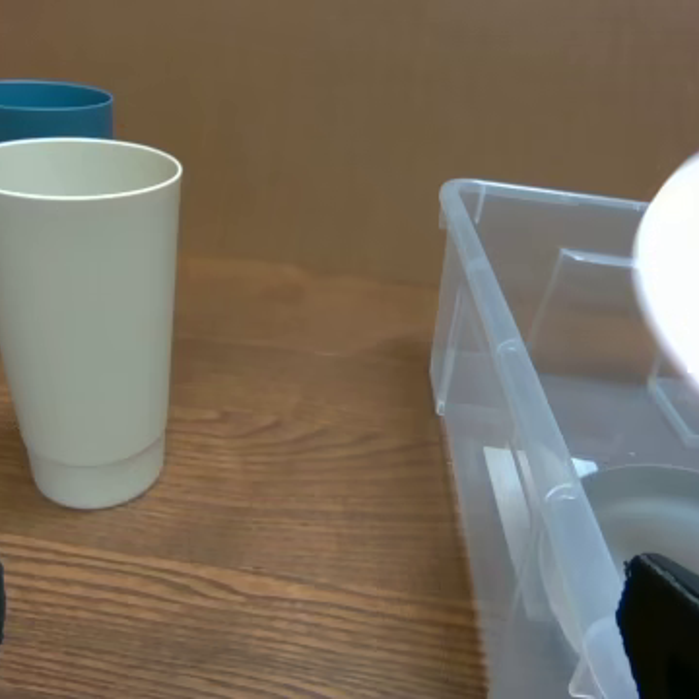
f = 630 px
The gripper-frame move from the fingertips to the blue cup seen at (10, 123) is 169 mm to the left, 33 mm up and 295 mm forward.
